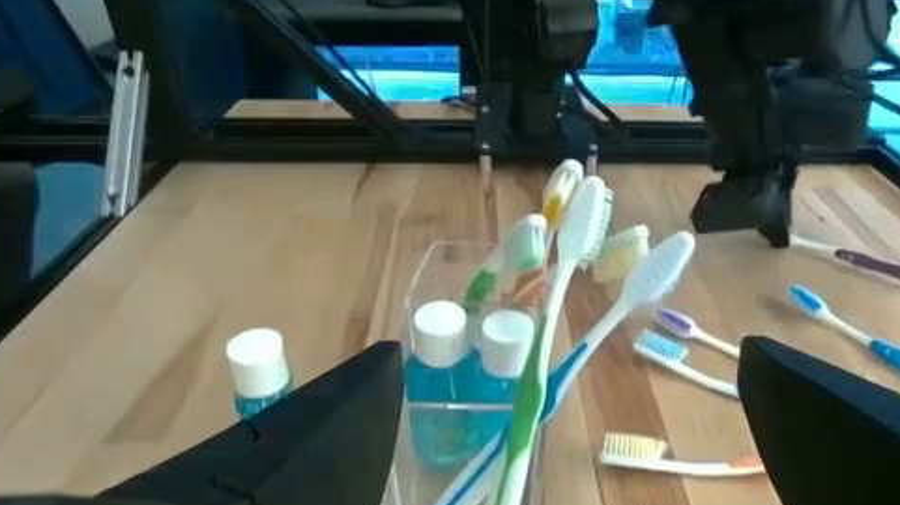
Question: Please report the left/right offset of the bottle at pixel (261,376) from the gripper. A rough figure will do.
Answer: 0.12 m left, more or less.

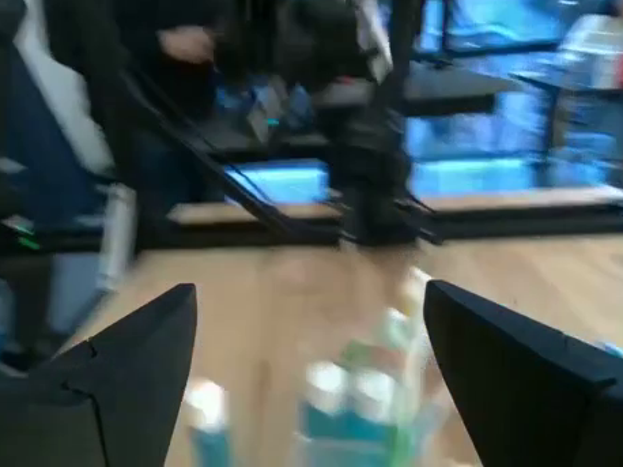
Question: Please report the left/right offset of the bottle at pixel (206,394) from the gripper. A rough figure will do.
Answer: 0.05 m left, more or less.

